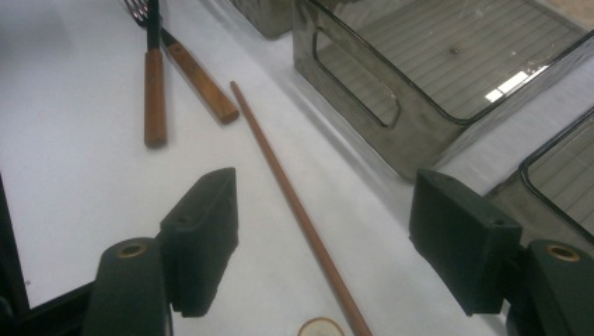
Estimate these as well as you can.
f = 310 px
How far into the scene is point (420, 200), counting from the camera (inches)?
3.7
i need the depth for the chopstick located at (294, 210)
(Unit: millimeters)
207
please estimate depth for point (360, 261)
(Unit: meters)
0.193
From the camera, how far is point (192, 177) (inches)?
8.7
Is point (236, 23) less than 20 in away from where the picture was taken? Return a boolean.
true
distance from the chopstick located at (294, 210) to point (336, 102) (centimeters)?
9.1
